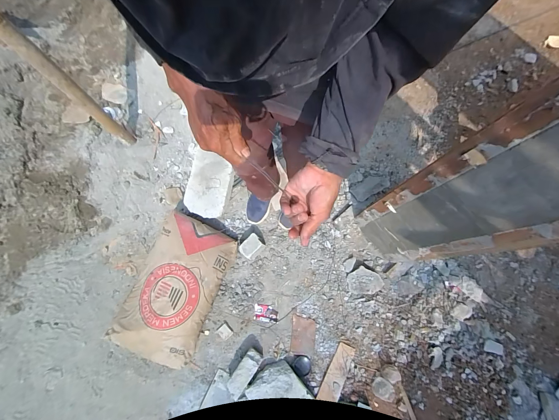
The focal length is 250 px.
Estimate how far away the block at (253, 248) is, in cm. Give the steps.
Endpoints: (259, 237), (242, 255)
Physical span: about 11.5 cm
Apparent span = sqrt((259 - 242)^2 + (255 - 237)^2) = 25 px
Depth = focal length * physical span / apparent span = 250 * 11.5 / 25 = 115.0 cm
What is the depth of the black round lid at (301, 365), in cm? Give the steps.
Endpoints: (302, 354), (302, 377)
Physical span: about 9.5 cm
Apparent span = 377 - 354 = 23 px
Depth = focal length * physical span / apparent span = 250 * 9.5 / 23 = 103.3 cm
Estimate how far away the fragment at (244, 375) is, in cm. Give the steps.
Endpoints: (258, 353), (230, 397)
Physical span: about 21.6 cm
Apparent span = sqrt((258 - 230)^2 + (397 - 353)^2) = 52 px
Depth = focal length * physical span / apparent span = 250 * 21.6 / 52 = 103.8 cm
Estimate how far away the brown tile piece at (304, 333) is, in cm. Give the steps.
Endpoints: (304, 317), (301, 354)
Physical span: about 16.6 cm
Apparent span = sqrt((304 - 301)^2 + (354 - 317)^2) = 37 px
Depth = focal length * physical span / apparent span = 250 * 16.6 / 37 = 112.2 cm
